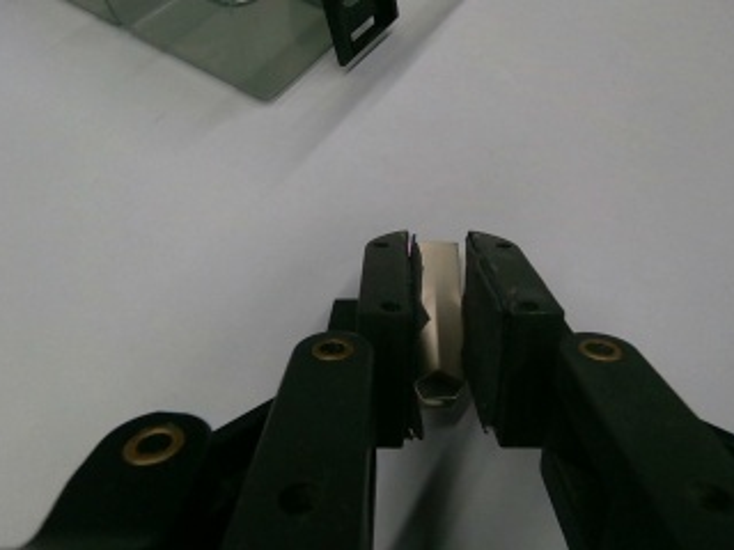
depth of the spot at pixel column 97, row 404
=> 10.5 centimeters
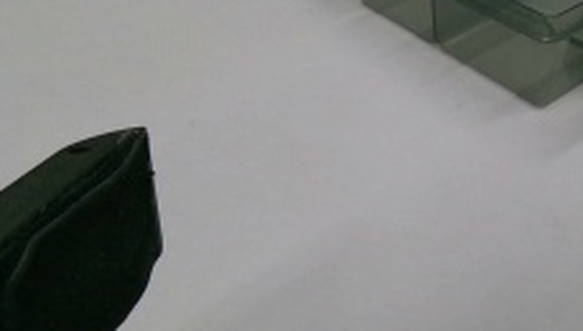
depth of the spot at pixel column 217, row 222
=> 19.3 centimeters
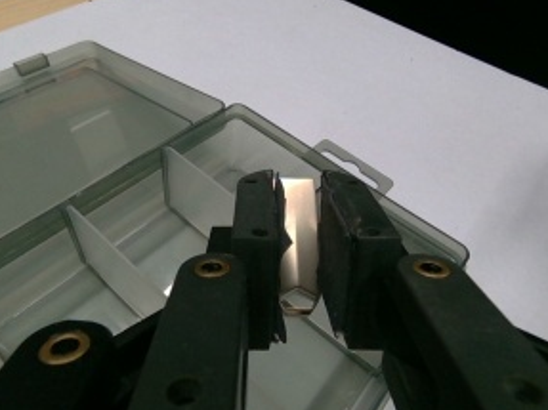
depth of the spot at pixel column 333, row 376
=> 16.7 centimeters
